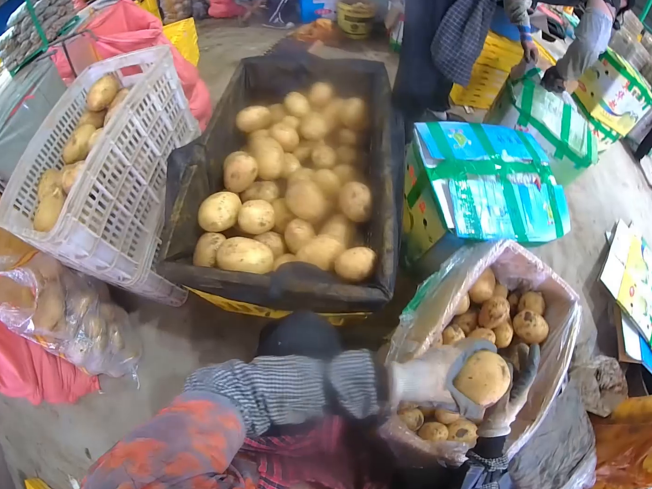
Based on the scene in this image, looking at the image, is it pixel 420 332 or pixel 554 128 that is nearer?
pixel 420 332

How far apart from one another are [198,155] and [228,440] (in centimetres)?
49.0

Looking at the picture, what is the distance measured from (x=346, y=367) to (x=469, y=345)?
164 mm

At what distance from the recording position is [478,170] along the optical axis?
60.9 centimetres

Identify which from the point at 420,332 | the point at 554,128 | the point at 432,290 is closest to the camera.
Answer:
the point at 420,332

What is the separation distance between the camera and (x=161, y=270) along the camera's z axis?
440 millimetres

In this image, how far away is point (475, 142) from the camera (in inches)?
25.64

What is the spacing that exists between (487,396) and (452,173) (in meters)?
0.491

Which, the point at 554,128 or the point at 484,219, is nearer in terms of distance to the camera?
the point at 484,219

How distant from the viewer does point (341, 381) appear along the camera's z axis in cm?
30.2

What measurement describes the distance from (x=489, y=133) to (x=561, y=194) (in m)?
0.282

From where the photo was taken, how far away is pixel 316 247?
0.478 m

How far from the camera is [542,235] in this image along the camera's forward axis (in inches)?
21.98

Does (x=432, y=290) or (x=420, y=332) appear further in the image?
(x=432, y=290)

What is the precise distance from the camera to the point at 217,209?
517 millimetres

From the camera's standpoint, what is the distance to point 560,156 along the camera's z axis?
2.397ft

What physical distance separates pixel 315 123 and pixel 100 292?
2.486 feet

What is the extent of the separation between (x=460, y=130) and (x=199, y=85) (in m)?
0.981

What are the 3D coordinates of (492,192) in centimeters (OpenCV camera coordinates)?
(39.4, -12.3, 58.9)

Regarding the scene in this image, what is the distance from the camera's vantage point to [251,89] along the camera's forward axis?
681 millimetres

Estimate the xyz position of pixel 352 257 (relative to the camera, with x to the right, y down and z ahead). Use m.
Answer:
(0.042, 0.021, 0.451)

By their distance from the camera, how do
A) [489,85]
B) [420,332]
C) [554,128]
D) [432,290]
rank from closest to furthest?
[420,332] < [432,290] < [554,128] < [489,85]

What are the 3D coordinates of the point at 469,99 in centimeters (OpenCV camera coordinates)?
(67.8, -68.5, 109.9)
